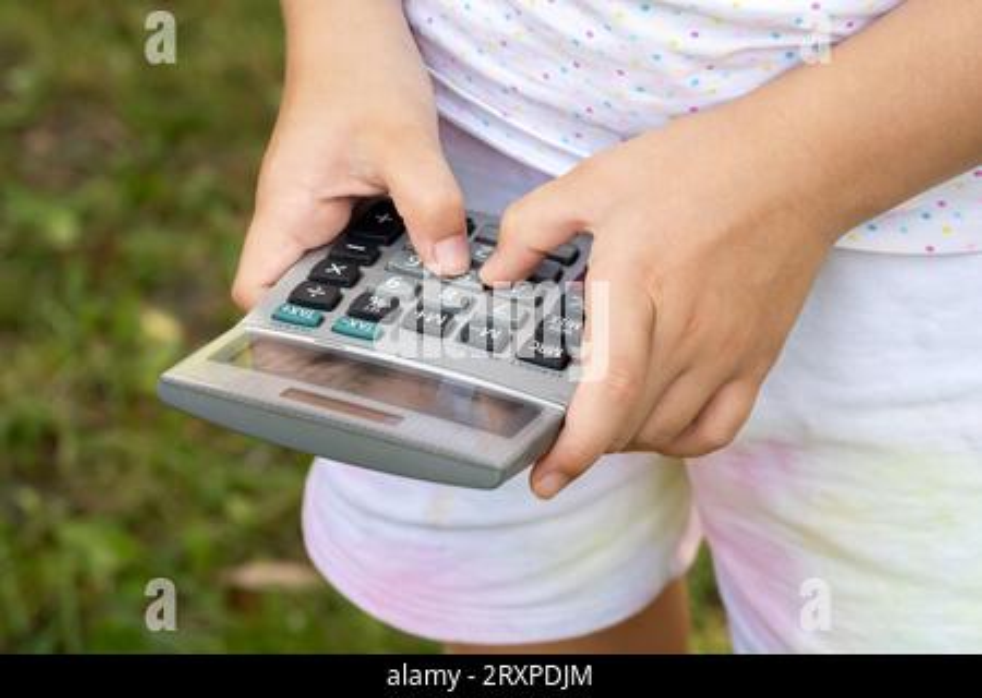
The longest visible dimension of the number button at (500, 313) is 14 millimetres.
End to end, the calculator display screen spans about 85 millimetres.
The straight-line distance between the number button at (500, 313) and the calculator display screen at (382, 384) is 41 millimetres.
